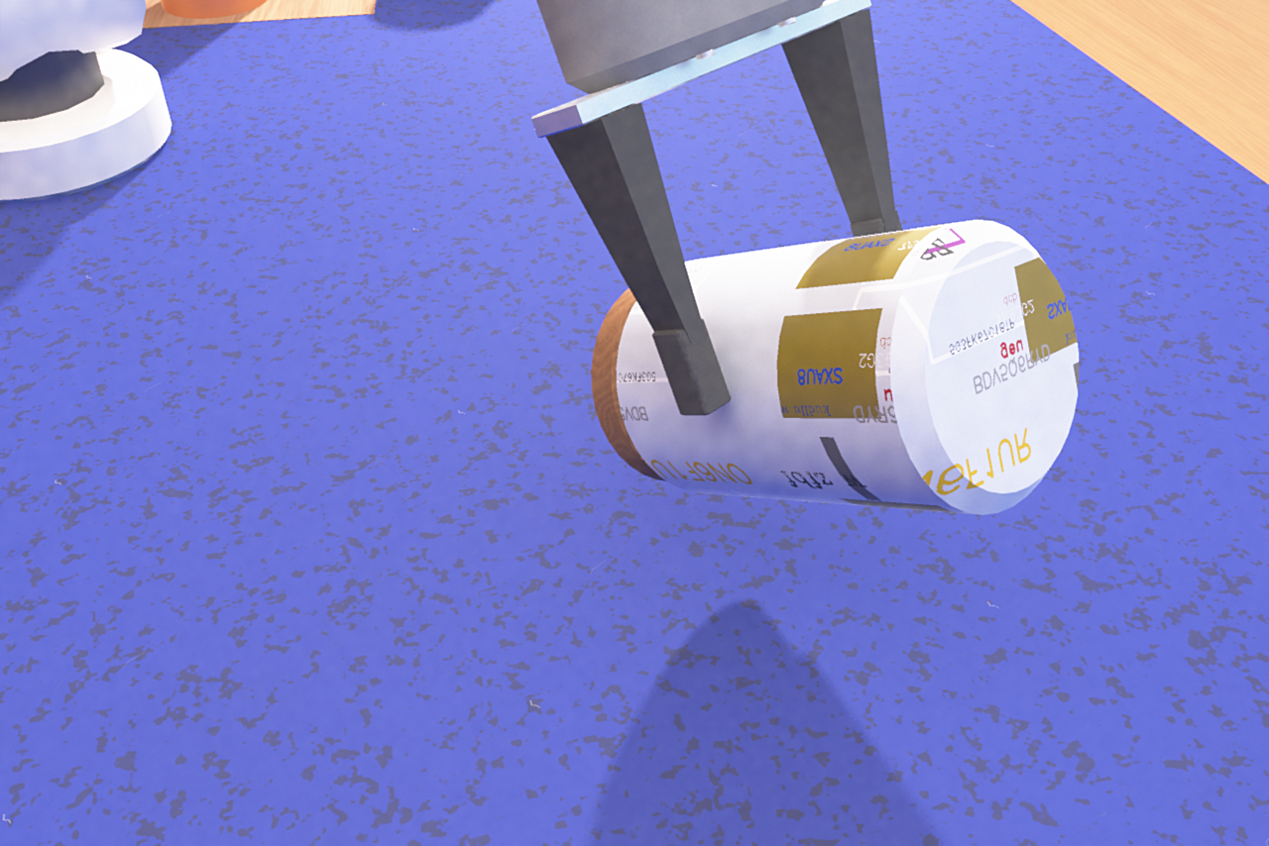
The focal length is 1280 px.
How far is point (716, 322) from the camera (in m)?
0.374
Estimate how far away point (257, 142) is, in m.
0.734
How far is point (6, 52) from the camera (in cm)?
64.8
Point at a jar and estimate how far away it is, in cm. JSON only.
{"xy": [859, 373], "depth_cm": 32.7}
